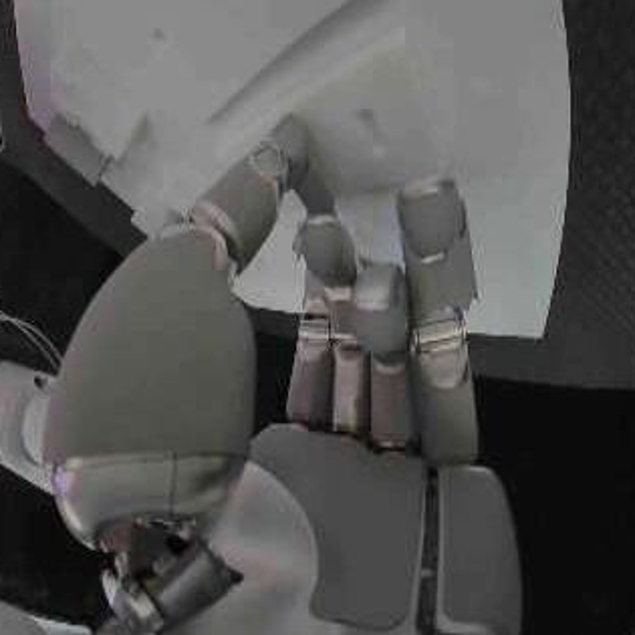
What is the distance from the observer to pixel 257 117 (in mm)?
114

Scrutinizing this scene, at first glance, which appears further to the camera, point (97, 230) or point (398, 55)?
point (97, 230)

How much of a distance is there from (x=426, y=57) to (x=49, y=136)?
264 millimetres

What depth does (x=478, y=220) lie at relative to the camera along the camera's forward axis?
0.126 meters

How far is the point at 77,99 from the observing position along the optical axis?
0.110 m

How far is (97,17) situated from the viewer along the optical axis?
0.231 ft

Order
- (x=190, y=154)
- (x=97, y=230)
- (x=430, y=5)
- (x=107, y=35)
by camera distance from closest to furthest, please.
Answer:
1. (x=430, y=5)
2. (x=107, y=35)
3. (x=190, y=154)
4. (x=97, y=230)

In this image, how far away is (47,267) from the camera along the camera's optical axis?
509mm

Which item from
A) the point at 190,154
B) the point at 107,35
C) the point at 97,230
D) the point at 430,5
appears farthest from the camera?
the point at 97,230

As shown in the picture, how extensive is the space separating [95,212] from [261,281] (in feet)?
1.110

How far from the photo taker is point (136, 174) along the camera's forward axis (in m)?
0.199

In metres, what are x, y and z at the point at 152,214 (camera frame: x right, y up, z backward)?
(-0.169, 0.082, -0.239)

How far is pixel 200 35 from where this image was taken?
0.077 m

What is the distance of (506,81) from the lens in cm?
6.8

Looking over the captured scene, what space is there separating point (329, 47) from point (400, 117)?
3.4cm

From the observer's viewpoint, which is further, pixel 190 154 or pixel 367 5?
pixel 190 154

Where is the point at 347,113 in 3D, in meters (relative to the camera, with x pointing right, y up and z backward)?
(0.013, 0.063, -0.095)

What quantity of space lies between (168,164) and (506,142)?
0.210 m

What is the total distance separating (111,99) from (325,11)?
0.459ft

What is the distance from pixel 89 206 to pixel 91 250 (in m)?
0.327

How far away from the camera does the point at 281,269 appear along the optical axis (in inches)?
10.26

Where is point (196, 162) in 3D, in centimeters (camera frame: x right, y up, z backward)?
(-8.0, 8.3, -15.9)

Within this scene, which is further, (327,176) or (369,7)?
(327,176)
